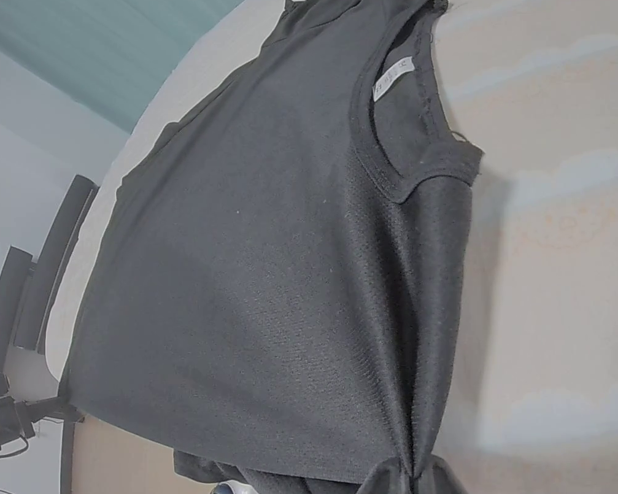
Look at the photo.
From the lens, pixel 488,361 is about 8cm away.
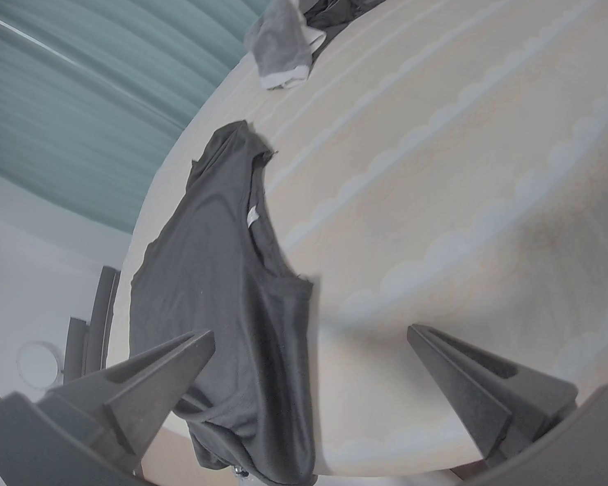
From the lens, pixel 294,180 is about 20cm away.
